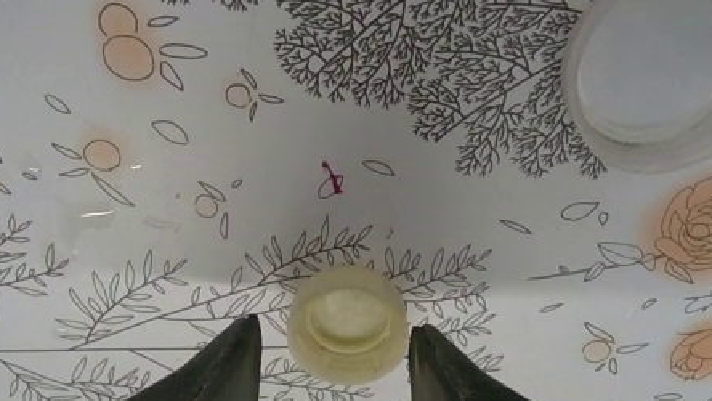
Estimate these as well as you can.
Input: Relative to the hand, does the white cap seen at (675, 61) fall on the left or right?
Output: It's right for the white cap seen at (675, 61).
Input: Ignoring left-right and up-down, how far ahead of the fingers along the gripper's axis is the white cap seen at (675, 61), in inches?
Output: I'd say 1.3 in.
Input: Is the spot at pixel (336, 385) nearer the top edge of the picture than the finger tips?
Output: No.
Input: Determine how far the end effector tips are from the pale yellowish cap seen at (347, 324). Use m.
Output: The fingertips are 0.015 m from the pale yellowish cap seen at (347, 324).
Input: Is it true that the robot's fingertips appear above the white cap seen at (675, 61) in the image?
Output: No.
